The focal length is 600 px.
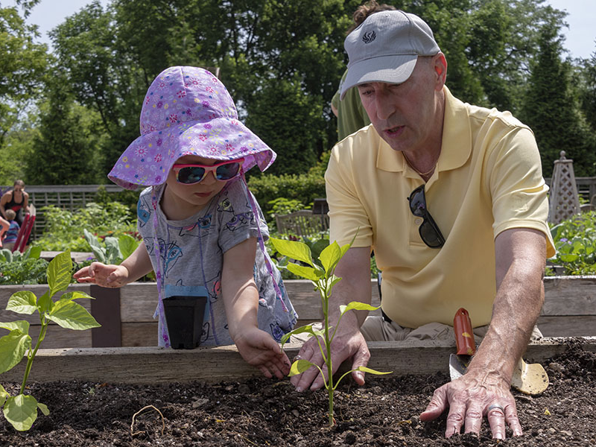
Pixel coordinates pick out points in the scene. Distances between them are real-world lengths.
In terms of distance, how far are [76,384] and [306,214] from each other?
7138 millimetres

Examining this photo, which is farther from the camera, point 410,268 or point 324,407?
point 410,268

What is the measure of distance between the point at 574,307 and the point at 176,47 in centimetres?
2734

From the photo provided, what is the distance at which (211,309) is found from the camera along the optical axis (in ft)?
6.65

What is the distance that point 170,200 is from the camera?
2.03 metres

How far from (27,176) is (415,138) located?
30708 mm

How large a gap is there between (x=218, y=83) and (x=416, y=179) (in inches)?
28.5

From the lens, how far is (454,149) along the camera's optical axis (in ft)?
6.24

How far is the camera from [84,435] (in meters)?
1.33

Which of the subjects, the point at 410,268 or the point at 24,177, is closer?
the point at 410,268

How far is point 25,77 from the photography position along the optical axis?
26368 millimetres

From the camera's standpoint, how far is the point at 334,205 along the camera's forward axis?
212 cm

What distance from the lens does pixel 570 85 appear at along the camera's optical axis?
29.2 m

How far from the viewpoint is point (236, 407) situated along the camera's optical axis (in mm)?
1459

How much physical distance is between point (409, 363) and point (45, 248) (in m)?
7.30

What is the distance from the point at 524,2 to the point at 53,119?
3103 centimetres

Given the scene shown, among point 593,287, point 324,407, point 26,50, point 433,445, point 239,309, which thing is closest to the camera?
point 433,445

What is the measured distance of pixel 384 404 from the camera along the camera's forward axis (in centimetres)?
145

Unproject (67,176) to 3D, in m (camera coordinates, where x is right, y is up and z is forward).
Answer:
(-11.16, 2.25, 29.10)

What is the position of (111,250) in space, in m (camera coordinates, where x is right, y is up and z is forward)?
(-1.19, -0.17, 3.85)

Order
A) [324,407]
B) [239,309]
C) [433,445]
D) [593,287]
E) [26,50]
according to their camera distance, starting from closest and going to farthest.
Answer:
1. [433,445]
2. [324,407]
3. [239,309]
4. [593,287]
5. [26,50]

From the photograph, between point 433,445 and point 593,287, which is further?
point 593,287

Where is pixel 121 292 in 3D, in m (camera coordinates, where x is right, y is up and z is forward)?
(-0.89, -0.35, 3.03)
